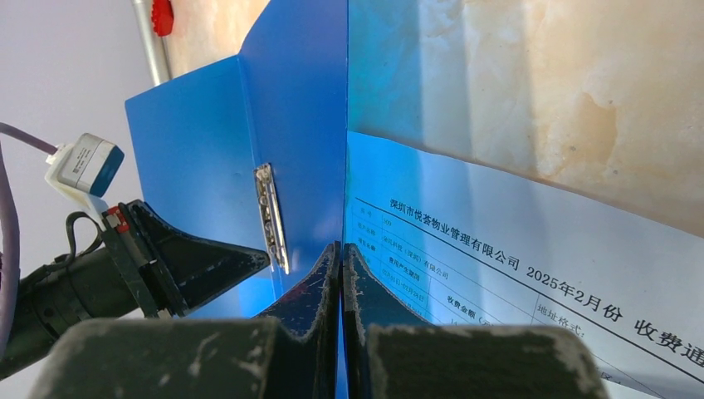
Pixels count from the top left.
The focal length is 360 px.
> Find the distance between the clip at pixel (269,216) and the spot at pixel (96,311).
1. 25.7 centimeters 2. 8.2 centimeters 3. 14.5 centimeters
3
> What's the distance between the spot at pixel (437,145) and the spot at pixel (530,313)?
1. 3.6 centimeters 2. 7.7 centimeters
2
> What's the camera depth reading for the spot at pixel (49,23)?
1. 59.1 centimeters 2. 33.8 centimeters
1
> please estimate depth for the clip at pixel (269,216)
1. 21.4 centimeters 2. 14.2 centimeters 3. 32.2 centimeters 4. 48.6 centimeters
3
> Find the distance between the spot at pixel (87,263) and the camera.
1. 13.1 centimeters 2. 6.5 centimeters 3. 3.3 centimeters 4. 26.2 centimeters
4
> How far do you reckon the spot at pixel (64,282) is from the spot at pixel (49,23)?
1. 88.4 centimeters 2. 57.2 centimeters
2
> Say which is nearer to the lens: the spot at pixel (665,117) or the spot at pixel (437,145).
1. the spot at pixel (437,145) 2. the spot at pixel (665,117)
2
